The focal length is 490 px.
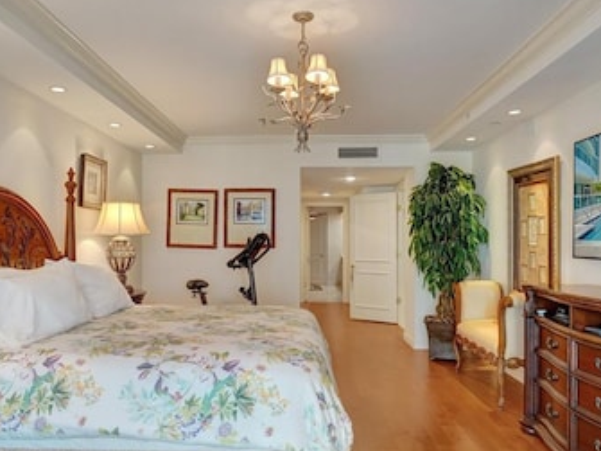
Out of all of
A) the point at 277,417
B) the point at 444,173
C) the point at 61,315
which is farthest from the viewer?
the point at 444,173

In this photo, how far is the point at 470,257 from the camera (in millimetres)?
5259

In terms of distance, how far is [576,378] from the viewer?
9.00 ft

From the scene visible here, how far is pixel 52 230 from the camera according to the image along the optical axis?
3728mm

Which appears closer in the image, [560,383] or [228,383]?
[228,383]

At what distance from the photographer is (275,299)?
5.76 m

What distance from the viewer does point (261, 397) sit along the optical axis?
1996 millimetres

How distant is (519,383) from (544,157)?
2.02 m

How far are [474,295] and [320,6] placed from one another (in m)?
3.25

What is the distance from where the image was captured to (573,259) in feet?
11.8

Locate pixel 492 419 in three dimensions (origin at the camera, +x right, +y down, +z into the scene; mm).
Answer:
(1371, 1395, 3577)

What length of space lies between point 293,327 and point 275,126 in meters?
3.10

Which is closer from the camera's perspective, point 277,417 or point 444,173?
point 277,417

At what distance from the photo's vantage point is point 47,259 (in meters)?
3.48

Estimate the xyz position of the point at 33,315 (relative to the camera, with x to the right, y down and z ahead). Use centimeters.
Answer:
(-128, 43, 232)

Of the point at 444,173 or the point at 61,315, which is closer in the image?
the point at 61,315

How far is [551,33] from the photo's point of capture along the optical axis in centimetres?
286

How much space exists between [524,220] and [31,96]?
4.12 meters

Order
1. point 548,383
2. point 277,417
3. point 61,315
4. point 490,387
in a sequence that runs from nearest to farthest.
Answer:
point 277,417 → point 61,315 → point 548,383 → point 490,387

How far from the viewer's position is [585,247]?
11.0ft

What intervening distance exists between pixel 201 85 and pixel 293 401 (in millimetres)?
2692

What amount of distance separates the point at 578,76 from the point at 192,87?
2.69 meters

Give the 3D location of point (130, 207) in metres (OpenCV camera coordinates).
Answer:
(-1.55, -0.16, 4.43)
